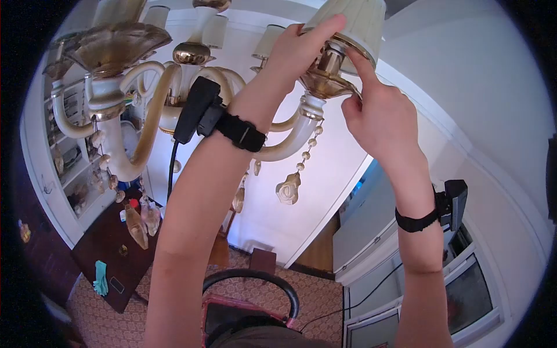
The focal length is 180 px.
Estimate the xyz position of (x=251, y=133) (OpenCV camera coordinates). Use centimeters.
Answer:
(-3.9, -4.6, 17.9)

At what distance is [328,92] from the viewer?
0.748 ft

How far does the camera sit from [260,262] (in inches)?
77.69

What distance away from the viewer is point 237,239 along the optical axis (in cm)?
224.6

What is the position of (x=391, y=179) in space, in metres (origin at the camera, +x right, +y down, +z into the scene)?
(0.113, 0.001, 0.175)

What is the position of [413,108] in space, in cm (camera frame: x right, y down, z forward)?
(14.9, -8.3, 16.4)

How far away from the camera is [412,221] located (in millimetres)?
183

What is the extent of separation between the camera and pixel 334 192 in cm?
150.6

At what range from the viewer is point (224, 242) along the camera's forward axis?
1999 millimetres

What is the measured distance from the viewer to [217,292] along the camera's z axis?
6.002 feet

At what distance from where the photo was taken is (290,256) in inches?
92.56

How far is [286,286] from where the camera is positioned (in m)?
0.613
